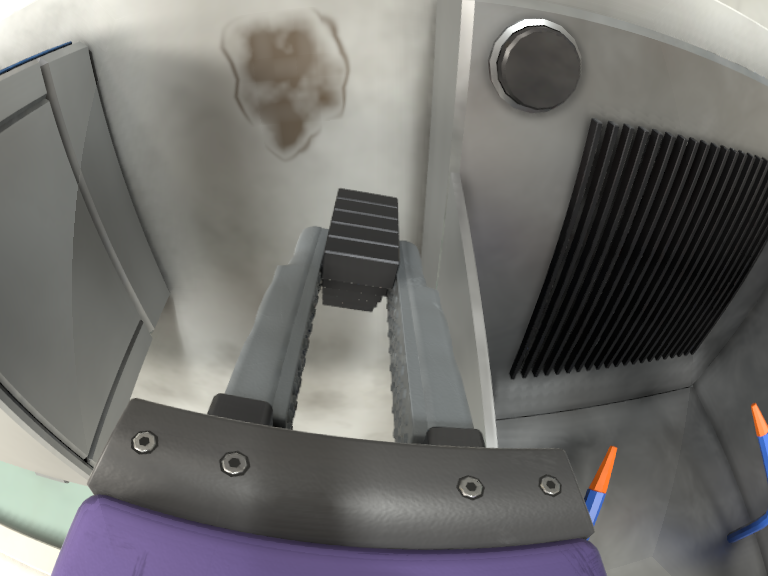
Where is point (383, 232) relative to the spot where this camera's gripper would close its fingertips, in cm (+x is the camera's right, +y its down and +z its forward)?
(1.1, -0.4, -2.7)

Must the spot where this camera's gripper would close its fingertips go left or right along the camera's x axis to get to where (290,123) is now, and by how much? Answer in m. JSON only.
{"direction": "left", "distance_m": 0.057}

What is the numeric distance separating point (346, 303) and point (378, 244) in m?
0.051

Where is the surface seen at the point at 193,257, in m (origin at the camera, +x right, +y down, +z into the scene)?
(-0.178, -0.029, 0.342)

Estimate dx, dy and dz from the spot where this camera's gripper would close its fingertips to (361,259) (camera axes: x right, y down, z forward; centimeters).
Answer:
(0.4, 0.6, -3.9)

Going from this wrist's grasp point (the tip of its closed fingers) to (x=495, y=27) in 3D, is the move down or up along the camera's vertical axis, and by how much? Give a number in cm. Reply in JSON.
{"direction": "up", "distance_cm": 11.0}

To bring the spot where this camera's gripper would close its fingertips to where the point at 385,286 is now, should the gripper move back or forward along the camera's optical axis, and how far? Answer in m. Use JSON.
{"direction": "back", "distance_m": 0.032}

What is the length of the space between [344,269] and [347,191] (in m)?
0.043

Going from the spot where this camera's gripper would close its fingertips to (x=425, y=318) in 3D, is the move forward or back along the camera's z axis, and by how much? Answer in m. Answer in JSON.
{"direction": "back", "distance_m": 0.052}

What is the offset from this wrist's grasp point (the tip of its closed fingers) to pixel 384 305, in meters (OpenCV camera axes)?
(0.011, 0.033, 0.230)

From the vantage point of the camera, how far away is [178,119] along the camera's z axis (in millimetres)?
252

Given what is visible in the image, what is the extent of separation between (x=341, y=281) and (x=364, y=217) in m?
0.027

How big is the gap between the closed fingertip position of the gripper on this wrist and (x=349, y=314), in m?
0.241

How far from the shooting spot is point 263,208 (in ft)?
1.026

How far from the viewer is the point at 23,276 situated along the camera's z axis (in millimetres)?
163

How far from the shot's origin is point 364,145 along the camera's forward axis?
0.923 feet

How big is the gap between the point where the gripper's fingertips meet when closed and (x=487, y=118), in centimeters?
10.2

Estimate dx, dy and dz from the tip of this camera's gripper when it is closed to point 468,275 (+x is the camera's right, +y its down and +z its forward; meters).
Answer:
(0.052, 0.009, 0.021)

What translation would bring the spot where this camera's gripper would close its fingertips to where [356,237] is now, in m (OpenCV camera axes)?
(0.001, -0.002, -0.032)

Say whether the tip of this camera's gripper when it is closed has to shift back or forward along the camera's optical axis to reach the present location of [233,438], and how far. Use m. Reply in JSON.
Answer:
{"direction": "back", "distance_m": 0.111}
